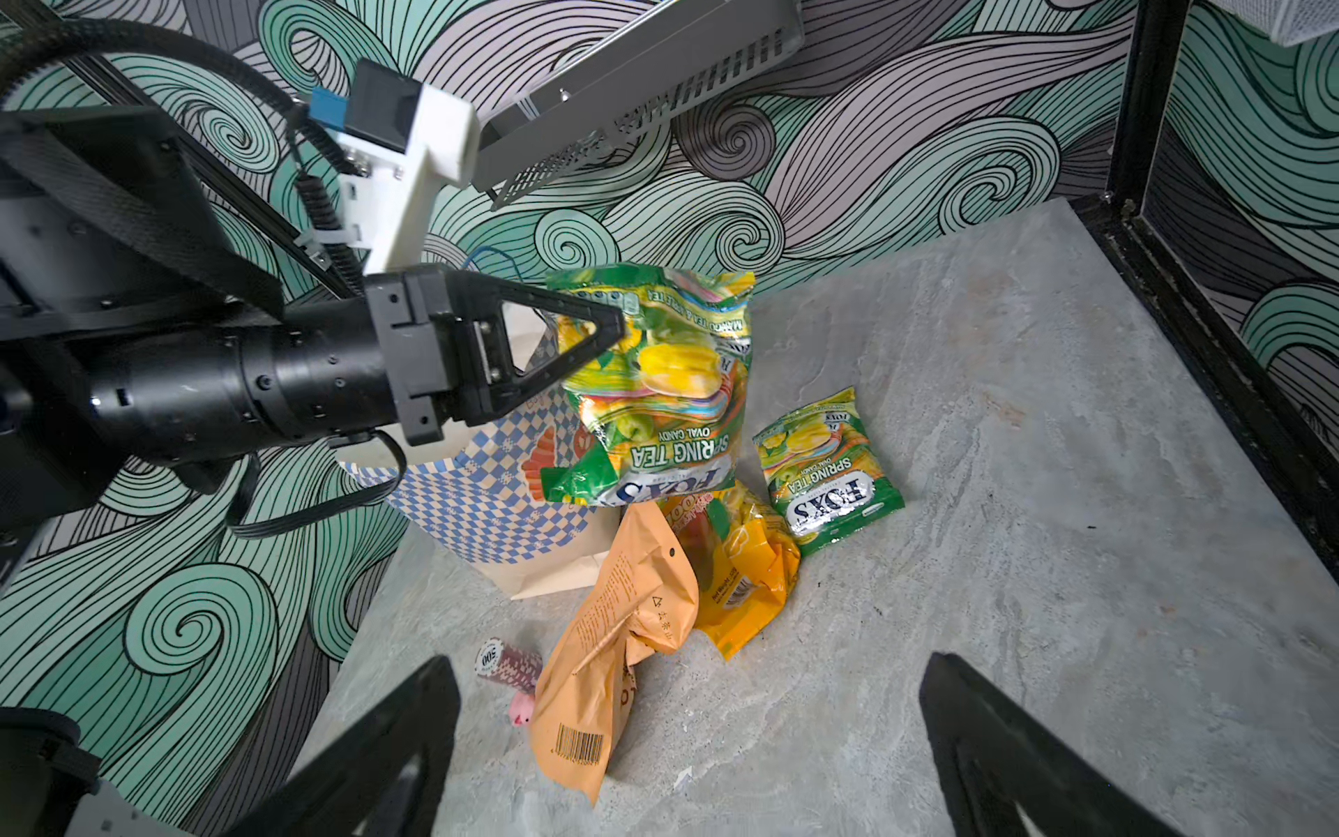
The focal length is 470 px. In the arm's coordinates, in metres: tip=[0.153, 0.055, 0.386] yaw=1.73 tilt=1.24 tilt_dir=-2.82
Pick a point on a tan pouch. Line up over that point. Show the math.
Tan pouch: at (639, 608)
Going straight down, the gripper lands at: (901, 814)
Error right in the image ≈ -0.167 m
Error up in the image ≈ 0.132 m
Image right, in the arm's axes = (cos(yaw), sin(yaw)) = (cos(1.73), sin(1.73)) = (-0.159, 0.987)
Image up, in the arm's axes = (-sin(yaw), cos(yaw)) = (-0.987, -0.159)
Move = error right × image right + error up × image up = -0.167 × (-0.159, 0.987) + 0.132 × (-0.987, -0.159) = (-0.104, -0.186) m
Target = tip + move = (0.153, 0.055) + (-0.104, -0.186) = (0.049, -0.131) m
Distance to move = √((-0.104)² + (-0.186)²) = 0.213 m
Lined up before moving (within 0.02 m)? 0.213 ≥ 0.02, so no
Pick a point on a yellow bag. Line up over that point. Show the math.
Yellow bag: at (736, 542)
Going straight down, the gripper lands at: (901, 814)
Error right in the image ≈ -0.093 m
Error up in the image ≈ 0.204 m
Image right, in the arm's axes = (cos(yaw), sin(yaw)) = (cos(1.73), sin(1.73)) = (-0.159, 0.987)
Image up, in the arm's axes = (-sin(yaw), cos(yaw)) = (-0.987, -0.159)
Move = error right × image right + error up × image up = -0.093 × (-0.159, 0.987) + 0.204 × (-0.987, -0.159) = (-0.187, -0.124) m
Target = tip + move = (0.153, 0.055) + (-0.187, -0.124) = (-0.034, -0.069) m
Distance to move = √((-0.187)² + (-0.124)²) = 0.224 m
Lined up before moving (within 0.02 m)? 0.224 ≥ 0.02, so no
